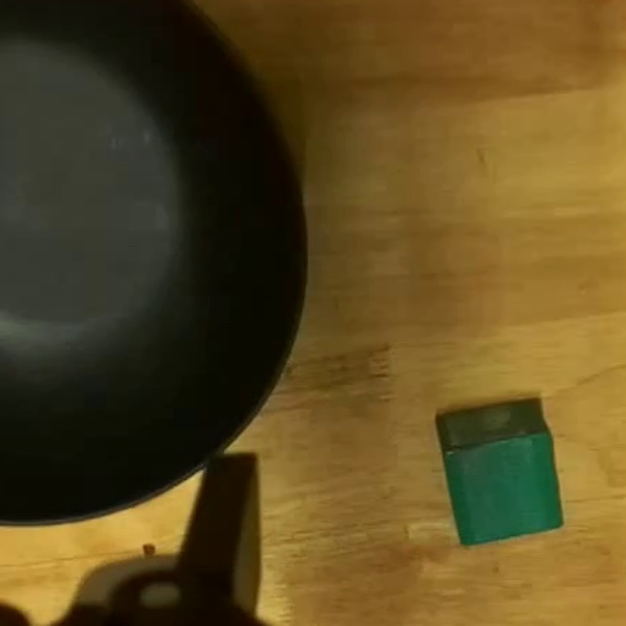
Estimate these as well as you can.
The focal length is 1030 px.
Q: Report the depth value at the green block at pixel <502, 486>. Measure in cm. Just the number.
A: 35.9
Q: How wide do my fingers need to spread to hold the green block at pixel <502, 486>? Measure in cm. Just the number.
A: 3.9
